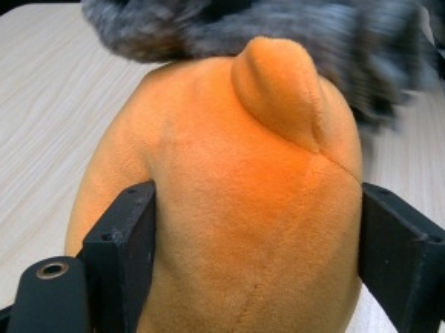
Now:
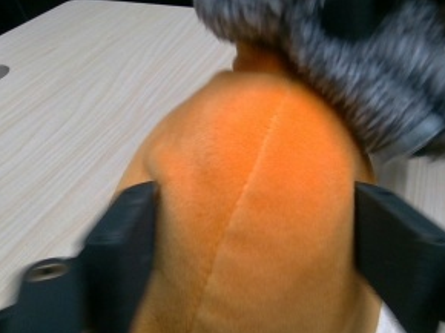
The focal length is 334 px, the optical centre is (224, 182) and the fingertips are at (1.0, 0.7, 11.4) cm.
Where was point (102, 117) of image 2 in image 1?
[51, 124]
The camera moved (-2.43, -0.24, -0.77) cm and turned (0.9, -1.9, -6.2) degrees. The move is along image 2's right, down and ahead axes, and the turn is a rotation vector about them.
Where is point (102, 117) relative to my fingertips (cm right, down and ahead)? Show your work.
In image 1: (51, 124)
Lens distortion: small
Without the rotation = (51, 124) rotated by (-0.9, 1.9, 6.2) degrees = (72, 113)
Disparity in x = 72 - 102 = -30 px
Pixels from centre = 72 - 224 = -152 px
Depth = (focal length * move right - pixels from centre * move ahead) / disparity = (334 * (-2.43) - (-152) * (-0.77)) / (-30) = (-811.62 - 117.04) / (-30) = -928.66 / (-30) = 31.0 cm
Right of the camera = (x - centre x) * depth / focal length = (102 - 224) * 31.0 / 334 = -11.3 cm
Down from the camera = (y - centre y) * depth / focal length = (117 - 182) * 31.0 / 334 = -6.0 cm
Offset = (right, down, depth) - fingertips = (-11.3, -6.0, 31.0) - (1.0, 0.7, 11.4) = (-12.3, -6.7, 19.6) cm
Between the fingers? no
